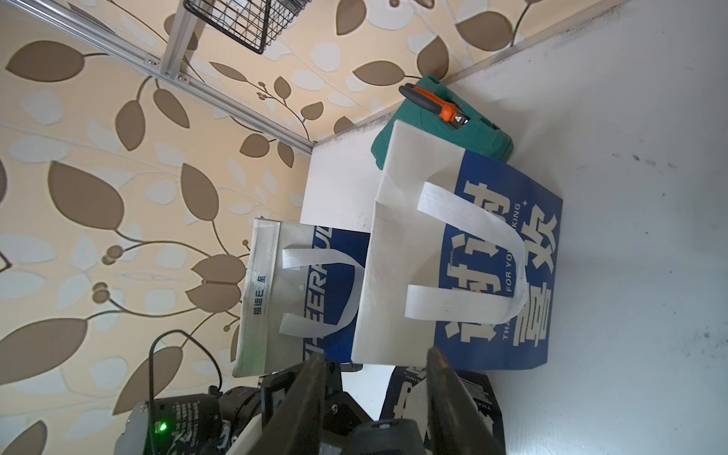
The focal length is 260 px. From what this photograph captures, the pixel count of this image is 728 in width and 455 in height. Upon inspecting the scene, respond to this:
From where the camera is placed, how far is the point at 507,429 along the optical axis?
33.3 centimetres

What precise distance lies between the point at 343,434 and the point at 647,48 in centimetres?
50.4

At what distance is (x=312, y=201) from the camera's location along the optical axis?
0.81 metres

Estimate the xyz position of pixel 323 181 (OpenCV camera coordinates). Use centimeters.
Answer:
(-14.3, -11.9, 79.1)

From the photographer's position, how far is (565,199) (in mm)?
343

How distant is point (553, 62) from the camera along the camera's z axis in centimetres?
39.2

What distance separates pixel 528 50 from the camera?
0.42 meters

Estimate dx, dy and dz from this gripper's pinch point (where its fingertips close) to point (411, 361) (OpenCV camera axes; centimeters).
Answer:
(3.4, 5.8, 11.8)

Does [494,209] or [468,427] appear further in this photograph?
[494,209]

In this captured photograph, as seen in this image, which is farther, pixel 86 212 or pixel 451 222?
pixel 86 212

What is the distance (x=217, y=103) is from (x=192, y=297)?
505 millimetres

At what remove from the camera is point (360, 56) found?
0.53 meters

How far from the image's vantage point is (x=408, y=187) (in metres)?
0.23

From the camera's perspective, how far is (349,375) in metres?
0.53

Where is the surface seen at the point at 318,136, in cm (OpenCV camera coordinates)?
(-17.0, -26.6, 84.5)

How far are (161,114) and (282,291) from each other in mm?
611

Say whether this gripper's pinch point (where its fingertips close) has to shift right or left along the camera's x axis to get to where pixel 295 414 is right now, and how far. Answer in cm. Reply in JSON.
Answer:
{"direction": "left", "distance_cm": 2.2}

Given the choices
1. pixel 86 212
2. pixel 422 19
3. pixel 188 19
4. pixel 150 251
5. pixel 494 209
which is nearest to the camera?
pixel 494 209

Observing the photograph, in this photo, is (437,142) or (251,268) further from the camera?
(251,268)

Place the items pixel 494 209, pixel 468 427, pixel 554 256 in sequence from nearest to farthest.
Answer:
1. pixel 468 427
2. pixel 494 209
3. pixel 554 256

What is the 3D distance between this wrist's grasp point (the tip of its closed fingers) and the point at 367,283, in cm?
11.2

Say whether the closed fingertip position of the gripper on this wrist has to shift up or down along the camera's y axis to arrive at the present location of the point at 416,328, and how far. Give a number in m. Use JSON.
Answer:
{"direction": "down", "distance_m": 0.034}

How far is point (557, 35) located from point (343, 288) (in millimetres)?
499

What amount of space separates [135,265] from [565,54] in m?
0.94

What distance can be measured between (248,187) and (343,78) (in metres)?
0.43

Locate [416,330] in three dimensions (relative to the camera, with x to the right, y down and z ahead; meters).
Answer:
(0.040, 0.086, 0.217)

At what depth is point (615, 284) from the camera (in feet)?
0.96
